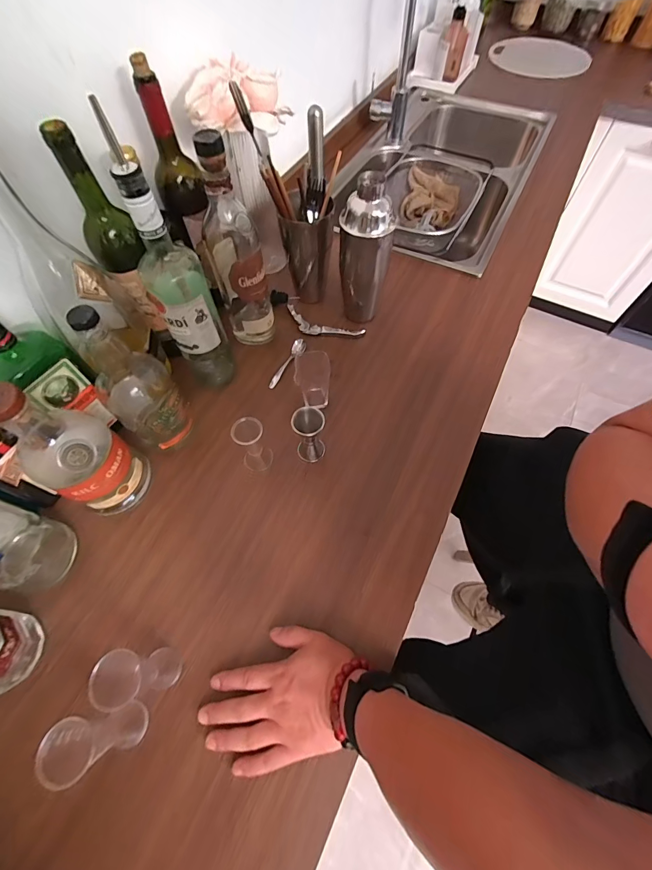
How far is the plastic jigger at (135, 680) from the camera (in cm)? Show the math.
Edges: (87, 695), (181, 657)
True size ≈ 10.2 cm
Size in the image = √((181 − 87)² + (695 − 657)²) = 101 px
Focal length ≈ 360 px
Distance = focal length × true size ÷ size in the image = 360 × 10.2 ÷ 101 = 36.4 cm
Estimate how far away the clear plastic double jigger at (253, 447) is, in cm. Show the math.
Edges: (239, 418), (265, 471)
True size ≈ 8.1 cm
Size in the image = √((265 − 239)² + (471 − 418)²) = 59 px
Distance = focal length × true size ÷ size in the image = 360 × 8.1 ÷ 59 = 49.4 cm
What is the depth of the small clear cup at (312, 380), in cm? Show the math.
Edges: (312, 350), (312, 407)
True size ≈ 8.5 cm
Size in the image = 407 − 350 = 57 px
Distance = focal length × true size ÷ size in the image = 360 × 8.5 ÷ 57 = 53.7 cm
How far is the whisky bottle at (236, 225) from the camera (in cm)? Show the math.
Edges: (196, 131), (263, 344)
True size ≈ 32.5 cm
Size in the image = √((263 − 196)² + (344 − 131)²) = 223 px
Distance = focal length × true size ÷ size in the image = 360 × 32.5 ÷ 223 = 52.5 cm
